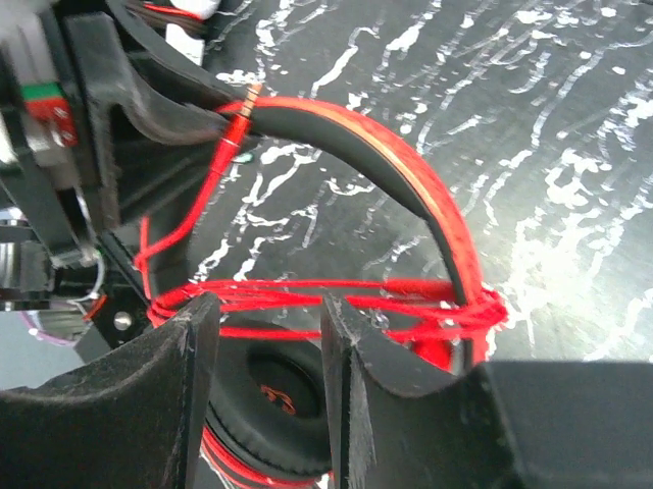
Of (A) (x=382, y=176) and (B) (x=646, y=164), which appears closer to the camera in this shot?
(A) (x=382, y=176)

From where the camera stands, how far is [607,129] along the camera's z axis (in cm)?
35.4

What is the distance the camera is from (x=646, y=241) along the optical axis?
1.111ft

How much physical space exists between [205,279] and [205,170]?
26.7 cm

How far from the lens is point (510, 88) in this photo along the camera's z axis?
1.241 ft

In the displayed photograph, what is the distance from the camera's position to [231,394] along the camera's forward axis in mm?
190

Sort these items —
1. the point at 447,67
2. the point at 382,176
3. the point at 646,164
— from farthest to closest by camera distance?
the point at 447,67
the point at 646,164
the point at 382,176

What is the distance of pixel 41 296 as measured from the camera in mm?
379

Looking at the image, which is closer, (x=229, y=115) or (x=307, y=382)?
(x=229, y=115)

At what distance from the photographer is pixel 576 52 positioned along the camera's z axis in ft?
1.203

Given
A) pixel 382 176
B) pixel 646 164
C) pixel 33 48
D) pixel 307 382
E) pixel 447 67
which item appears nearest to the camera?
pixel 33 48

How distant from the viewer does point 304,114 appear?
0.168m

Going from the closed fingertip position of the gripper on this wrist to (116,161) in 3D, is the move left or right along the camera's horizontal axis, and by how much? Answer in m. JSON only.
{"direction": "left", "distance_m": 0.056}

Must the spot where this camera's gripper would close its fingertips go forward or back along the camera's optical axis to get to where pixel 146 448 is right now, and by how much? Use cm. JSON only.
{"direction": "back", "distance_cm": 7.9}

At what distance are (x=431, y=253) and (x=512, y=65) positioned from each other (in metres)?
0.169

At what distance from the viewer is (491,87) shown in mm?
383

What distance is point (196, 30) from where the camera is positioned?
0.441 m

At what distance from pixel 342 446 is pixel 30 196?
0.100m

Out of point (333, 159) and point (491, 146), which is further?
point (333, 159)

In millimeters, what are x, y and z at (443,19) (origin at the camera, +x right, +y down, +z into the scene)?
(103, -199, 401)

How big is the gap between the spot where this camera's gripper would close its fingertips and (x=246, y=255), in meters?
0.292

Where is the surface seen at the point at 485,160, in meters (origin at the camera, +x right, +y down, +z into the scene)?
(0.130, -0.070, 0.378)

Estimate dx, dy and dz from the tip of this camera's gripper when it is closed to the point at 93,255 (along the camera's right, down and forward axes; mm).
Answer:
(-71, -15, 17)

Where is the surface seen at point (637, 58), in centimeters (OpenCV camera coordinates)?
(23.4, -14.1, 35.4)

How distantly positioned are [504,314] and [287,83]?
13.68 inches

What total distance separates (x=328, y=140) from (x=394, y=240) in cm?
23.3
